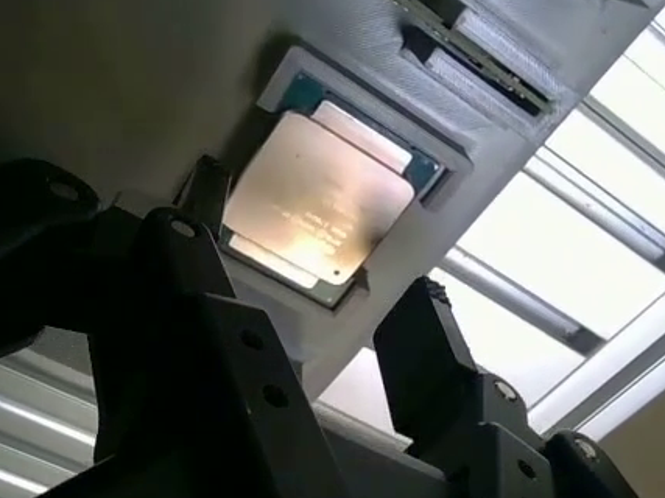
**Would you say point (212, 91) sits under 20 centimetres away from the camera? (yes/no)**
Yes.

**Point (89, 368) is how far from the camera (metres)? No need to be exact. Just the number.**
0.21

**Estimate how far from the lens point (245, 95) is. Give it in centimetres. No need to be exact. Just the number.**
16

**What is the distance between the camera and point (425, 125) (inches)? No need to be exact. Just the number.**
7

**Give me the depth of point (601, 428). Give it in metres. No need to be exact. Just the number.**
0.24

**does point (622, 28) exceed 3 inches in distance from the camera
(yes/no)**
Yes.

